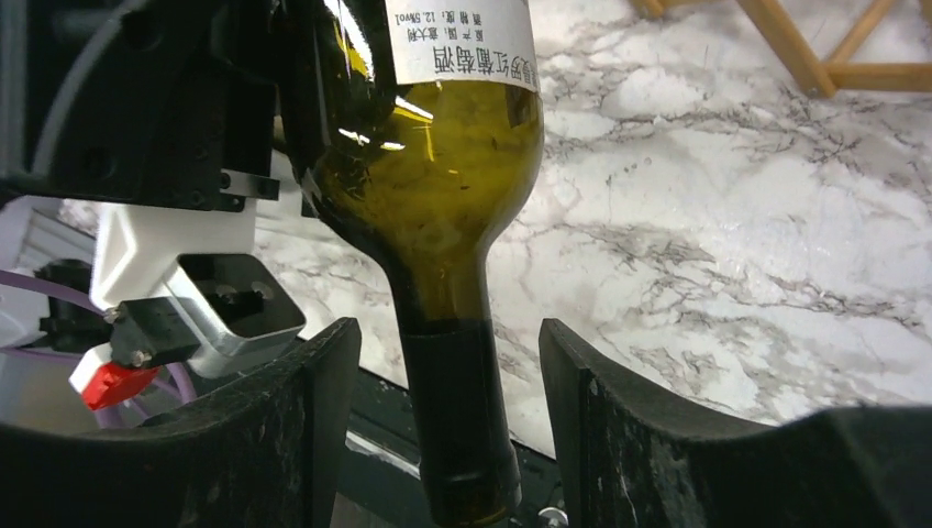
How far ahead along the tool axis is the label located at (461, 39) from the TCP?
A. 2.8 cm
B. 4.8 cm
A
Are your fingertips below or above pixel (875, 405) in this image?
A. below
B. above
B
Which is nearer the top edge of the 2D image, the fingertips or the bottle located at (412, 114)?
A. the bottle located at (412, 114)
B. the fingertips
A
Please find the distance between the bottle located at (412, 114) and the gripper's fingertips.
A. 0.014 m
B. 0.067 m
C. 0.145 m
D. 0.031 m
B
